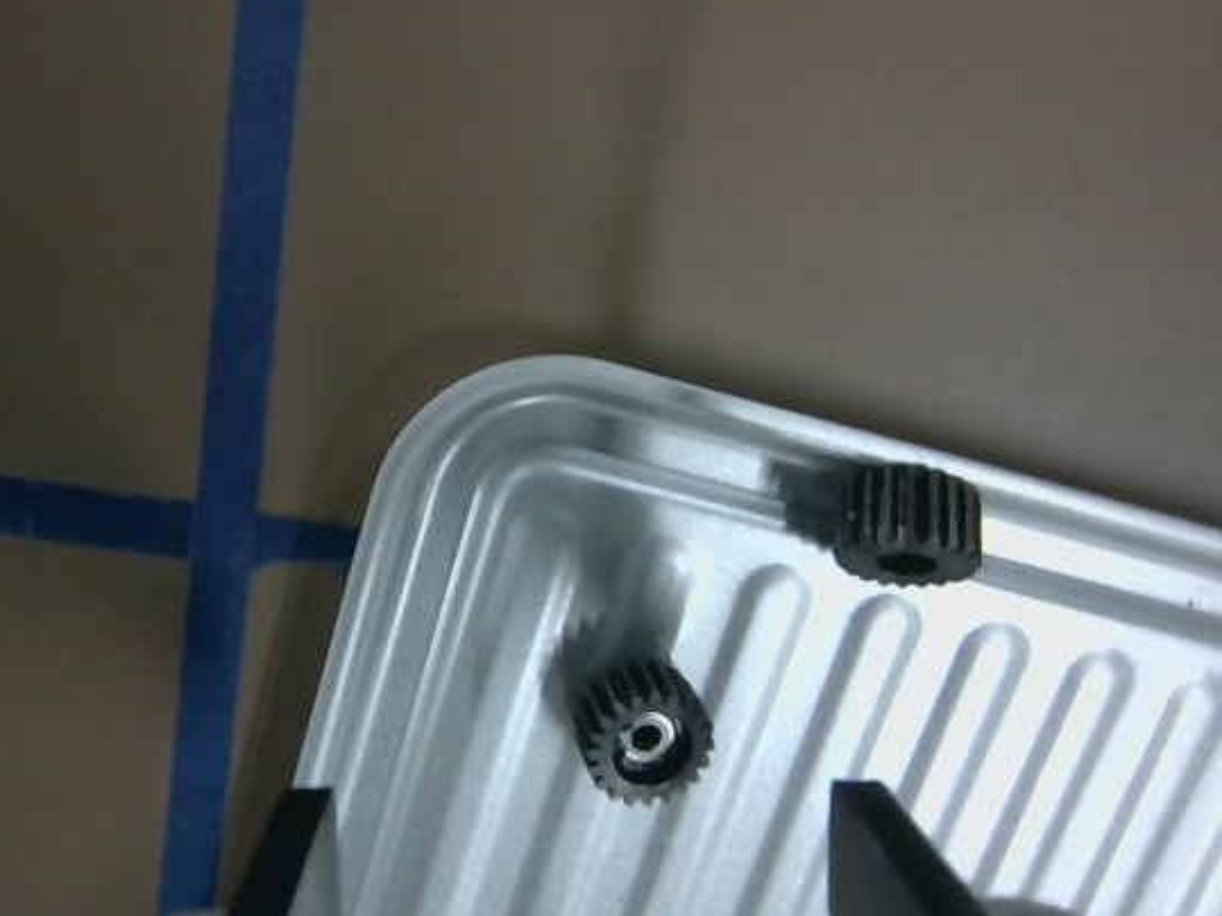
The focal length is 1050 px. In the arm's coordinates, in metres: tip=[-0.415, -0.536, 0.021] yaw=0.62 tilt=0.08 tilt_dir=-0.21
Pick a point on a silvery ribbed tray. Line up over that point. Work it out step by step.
Silvery ribbed tray: pixel (1041, 656)
Spot straight below the gripper: (562, 760)
Offset right in the image: about 0.083 m
Offset up in the image: about 0.017 m
Image right, in the arm's axes = (cos(yaw), sin(yaw)) = (cos(0.62), sin(0.62)) = (0.814, 0.581)
Image up, in the arm's axes = (-sin(yaw), cos(yaw)) = (-0.581, 0.814)
Move = offset right * image right + offset up * image up = 0.083 * (0.814, 0.581) + 0.017 * (-0.581, 0.814) = (0.058, 0.062) m
New position = tip + move = (-0.415, -0.536) + (0.058, 0.062) = (-0.357, -0.474) m
Distance to move = sqrt(0.058^2 + 0.062^2) = 0.085 m
Lined up before moving (within 0.02 m)? 0.085 >= 0.02, so no
